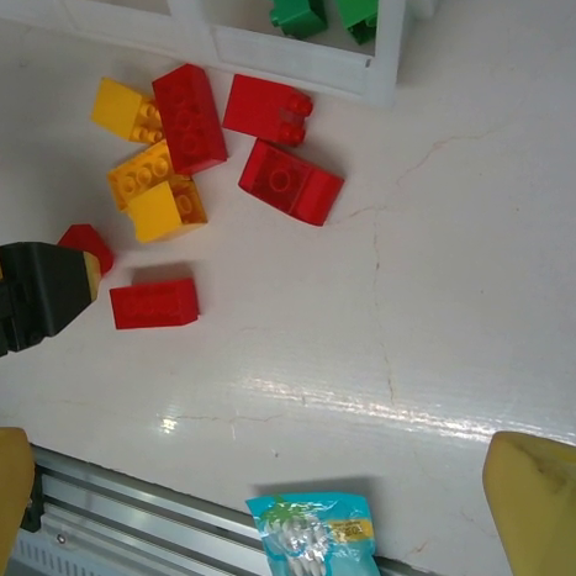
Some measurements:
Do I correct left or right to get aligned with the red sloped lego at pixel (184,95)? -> left
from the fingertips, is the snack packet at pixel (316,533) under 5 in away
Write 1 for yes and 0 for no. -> 0
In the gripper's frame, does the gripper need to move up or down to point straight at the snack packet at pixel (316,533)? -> down
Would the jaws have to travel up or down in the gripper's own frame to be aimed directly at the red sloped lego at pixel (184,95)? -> up
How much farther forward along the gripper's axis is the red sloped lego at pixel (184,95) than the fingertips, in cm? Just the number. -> 26.3
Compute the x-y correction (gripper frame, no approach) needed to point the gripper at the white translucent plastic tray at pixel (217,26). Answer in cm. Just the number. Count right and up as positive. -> [-2.3, 7.8]
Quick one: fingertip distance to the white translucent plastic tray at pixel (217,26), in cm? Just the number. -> 24.7
